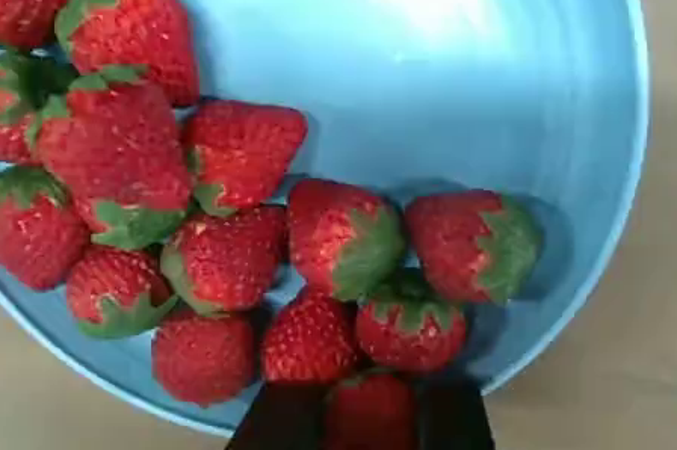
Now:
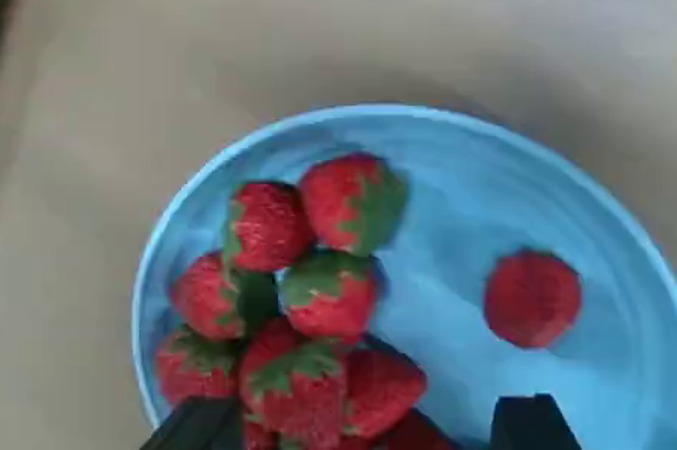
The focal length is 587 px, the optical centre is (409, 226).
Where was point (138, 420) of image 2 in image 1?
[33, 354]
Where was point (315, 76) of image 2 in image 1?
out of view
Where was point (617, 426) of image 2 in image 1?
[551, 73]
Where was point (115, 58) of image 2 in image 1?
out of view
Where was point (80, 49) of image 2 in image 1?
out of view
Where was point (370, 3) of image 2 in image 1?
out of view
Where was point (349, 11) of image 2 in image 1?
out of view
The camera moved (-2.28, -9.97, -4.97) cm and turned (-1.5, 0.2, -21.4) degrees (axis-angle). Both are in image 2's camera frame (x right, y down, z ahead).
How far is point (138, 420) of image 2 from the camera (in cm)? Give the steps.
In image 1: (33, 354)
Lens distortion: small
Corrected for the turn = (33, 354) rotated by (1.5, -0.2, 21.4) degrees = (13, 193)
Shift in y = 193 - 420 = -227 px
Pixels from centre = 193 - 226 = -33 px
Depth = (focal length · move down - pixels from centre · move ahead) / shift = (587 · (-9.97) - (-33) · (-4.97)) / (-227) = (-5852.39 - 164.01) / (-227) = -6016.4 / (-227) = 26.5 cm
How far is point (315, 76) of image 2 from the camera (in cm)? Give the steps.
In image 1: out of view, so can't triangulate
Depth ≈ 19.9 cm
